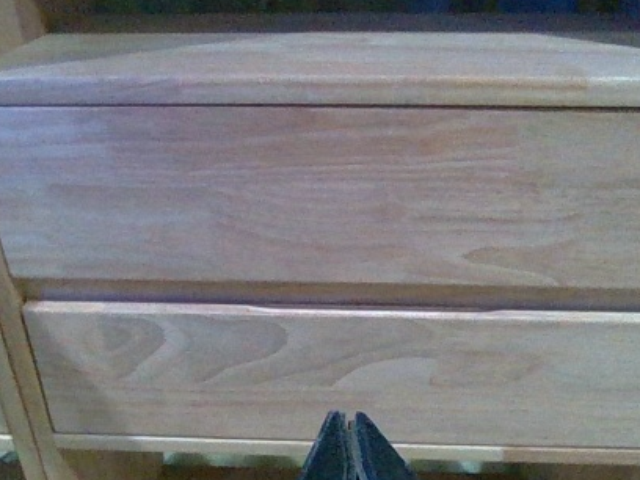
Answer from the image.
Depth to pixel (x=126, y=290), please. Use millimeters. approx. 491 millimetres
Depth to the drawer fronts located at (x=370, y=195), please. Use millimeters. approx. 437 millimetres
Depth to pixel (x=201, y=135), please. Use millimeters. approx. 418 millimetres
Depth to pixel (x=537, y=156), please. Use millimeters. approx. 424 millimetres
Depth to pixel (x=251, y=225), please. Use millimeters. approx. 449 millimetres
